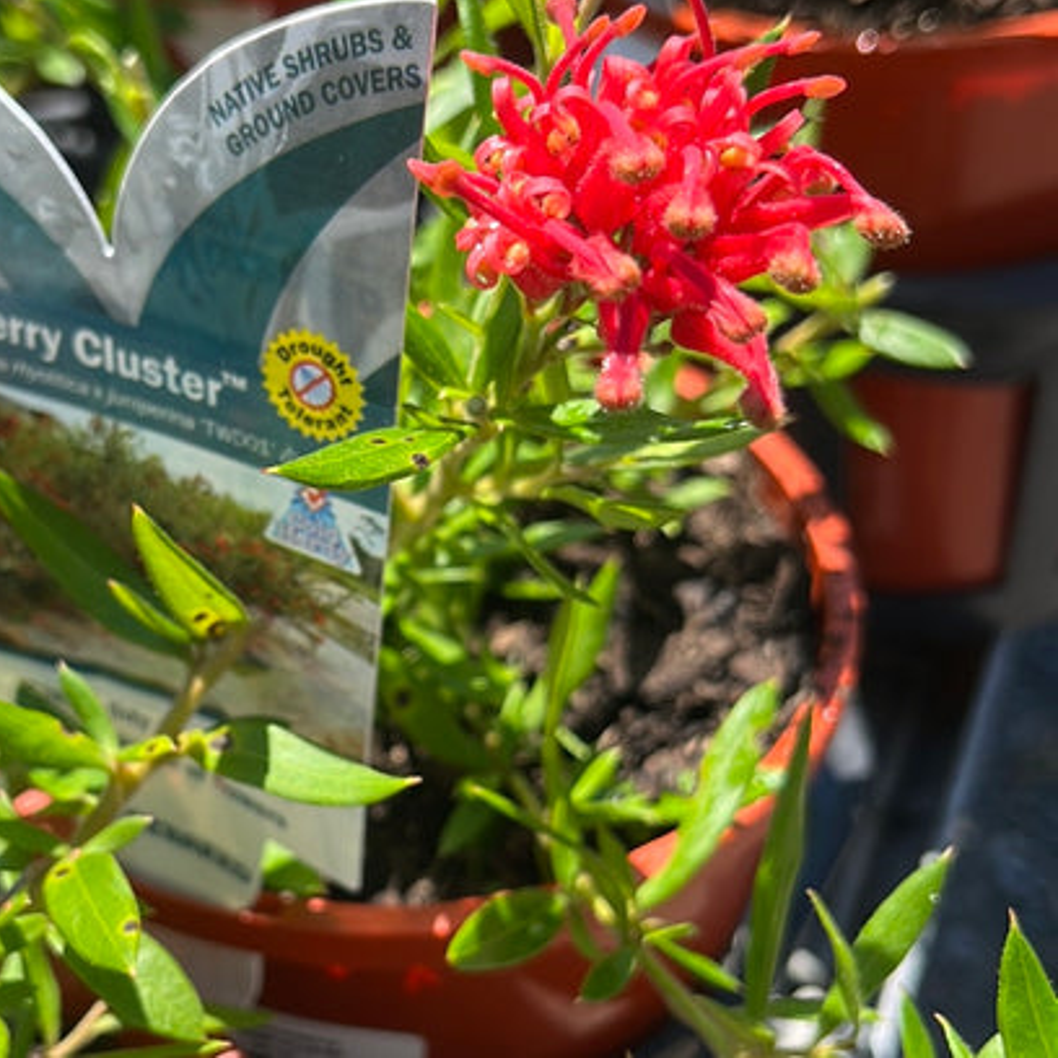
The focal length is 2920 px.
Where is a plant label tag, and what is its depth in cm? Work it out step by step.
Position in the image: (167, 382)
Edges: (151, 117), (213, 895)
Span in the image = √((213 − 151)² + (895 − 117)²) = 780 px
Physical span ≈ 11.2 cm
Distance = focal length × physical span / span in the image = 2920 × 11.2 / 780 = 41.9 cm
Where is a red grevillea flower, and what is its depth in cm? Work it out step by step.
Position in the image: (657, 190)
Edges: (413, 164), (895, 242)
Span in the image = √((895 − 413)² + (242 − 164)²) = 488 px
Physical span ≈ 6.0 cm
Distance = focal length × physical span / span in the image = 2920 × 6.0 / 488 = 35.9 cm
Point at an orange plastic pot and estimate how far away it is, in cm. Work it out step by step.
Position in the image: (937, 483)
Edges: (914, 595), (958, 379)
Span in the image = √((958 − 914)² + (595 − 379)²) = 220 px
Physical span ≈ 4.6 cm
Distance = focal length × physical span / span in the image = 2920 × 4.6 / 220 = 61.1 cm
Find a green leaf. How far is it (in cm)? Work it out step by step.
Position in the image: (776, 877)
Edges: (753, 1020), (807, 717)
Span in the image = √((807 − 753)² + (1020 − 717)²) = 308 px
Physical span ≈ 4.4 cm
Distance = focal length × physical span / span in the image = 2920 × 4.4 / 308 = 41.7 cm
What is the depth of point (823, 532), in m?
0.53
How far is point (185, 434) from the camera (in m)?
0.42
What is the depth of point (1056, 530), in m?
0.62
